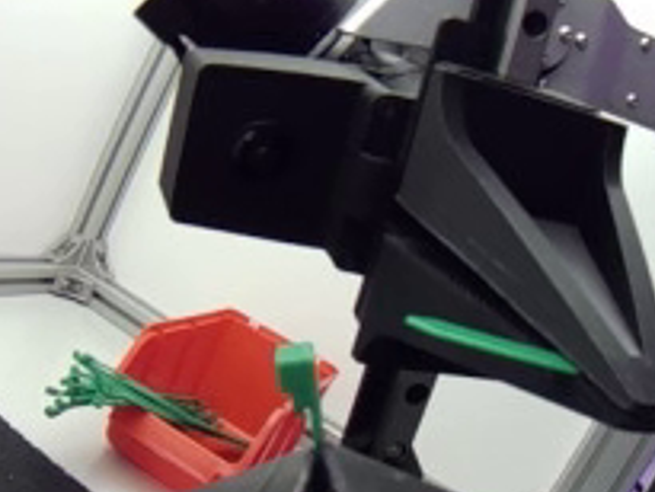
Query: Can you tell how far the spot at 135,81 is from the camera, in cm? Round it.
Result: 94 cm.
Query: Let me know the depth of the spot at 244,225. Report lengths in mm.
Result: 186 mm.
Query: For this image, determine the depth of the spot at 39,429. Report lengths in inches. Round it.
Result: 24 in.
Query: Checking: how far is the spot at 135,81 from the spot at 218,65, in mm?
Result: 828 mm.
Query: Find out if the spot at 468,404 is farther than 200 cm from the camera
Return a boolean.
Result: False
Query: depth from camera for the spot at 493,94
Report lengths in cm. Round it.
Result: 15 cm.
